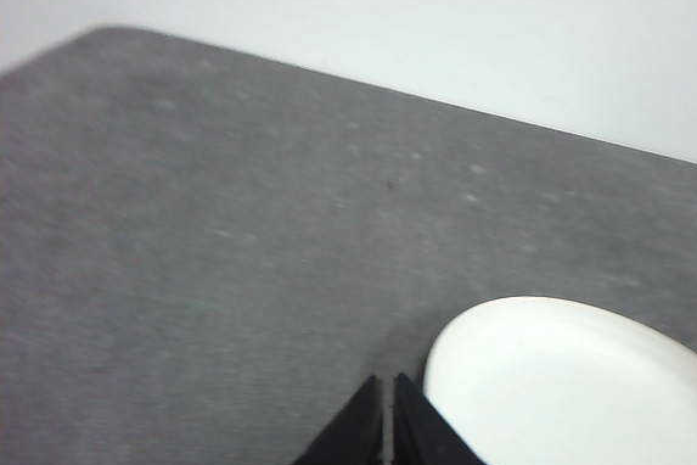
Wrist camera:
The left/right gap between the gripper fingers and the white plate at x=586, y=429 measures 10 centimetres to the right.
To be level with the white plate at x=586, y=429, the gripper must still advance 14 centimetres.
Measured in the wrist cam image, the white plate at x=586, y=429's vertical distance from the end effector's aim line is 12 centimetres down.
